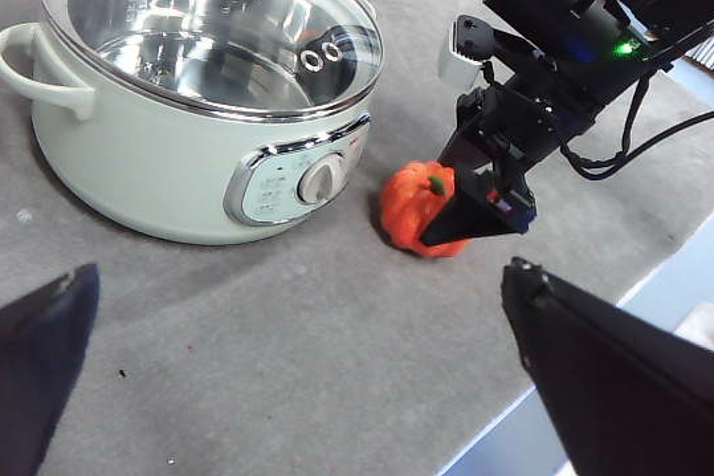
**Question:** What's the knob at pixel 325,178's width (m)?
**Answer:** ~0.038 m

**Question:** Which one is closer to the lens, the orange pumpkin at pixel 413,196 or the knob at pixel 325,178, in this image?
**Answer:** The knob

